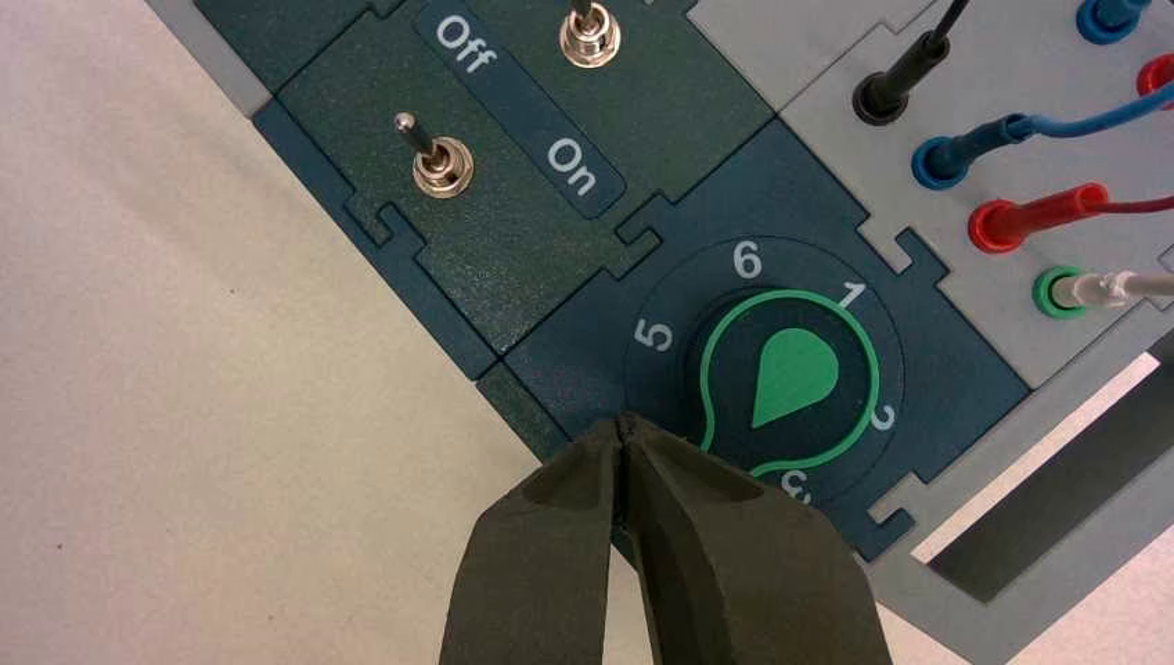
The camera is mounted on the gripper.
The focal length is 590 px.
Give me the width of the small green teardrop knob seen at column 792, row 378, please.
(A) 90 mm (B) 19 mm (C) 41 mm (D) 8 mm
C
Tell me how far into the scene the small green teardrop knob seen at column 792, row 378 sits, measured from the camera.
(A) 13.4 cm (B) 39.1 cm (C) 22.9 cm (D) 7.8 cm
A
